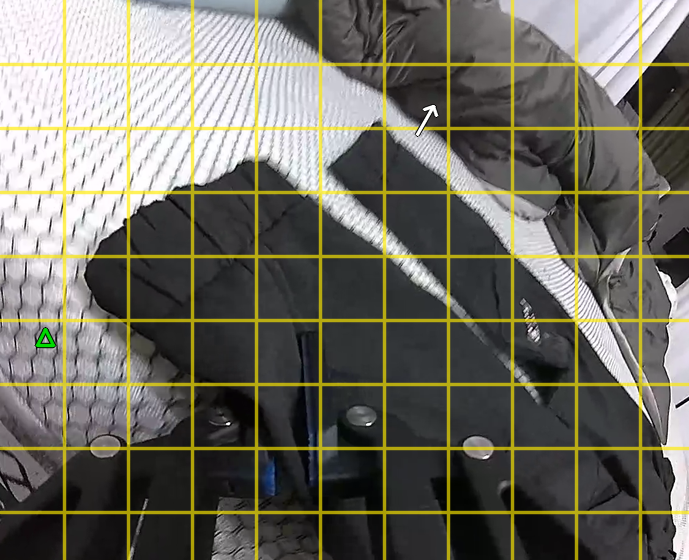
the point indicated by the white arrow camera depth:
21.1 in
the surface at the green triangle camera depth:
4.0 in
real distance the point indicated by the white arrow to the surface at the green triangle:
22.8 in
